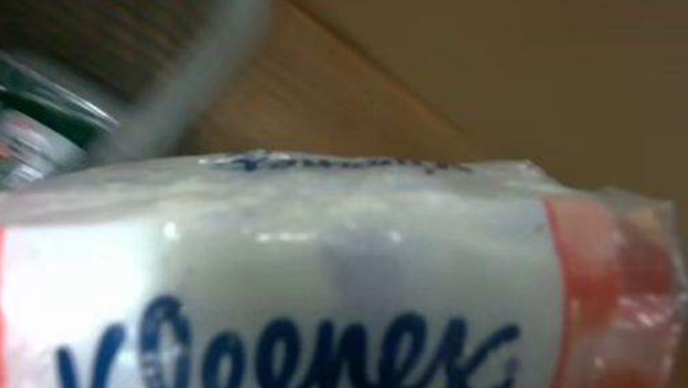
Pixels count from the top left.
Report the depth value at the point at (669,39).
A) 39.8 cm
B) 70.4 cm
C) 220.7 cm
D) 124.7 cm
A)
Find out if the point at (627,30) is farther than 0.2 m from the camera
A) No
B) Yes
B)
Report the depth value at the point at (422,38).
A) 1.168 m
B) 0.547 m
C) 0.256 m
B)
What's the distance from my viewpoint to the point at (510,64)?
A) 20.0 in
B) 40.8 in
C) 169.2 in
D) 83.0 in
A)
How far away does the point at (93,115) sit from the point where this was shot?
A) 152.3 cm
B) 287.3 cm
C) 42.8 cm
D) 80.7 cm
C)
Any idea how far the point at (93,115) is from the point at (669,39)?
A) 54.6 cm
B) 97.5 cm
A)
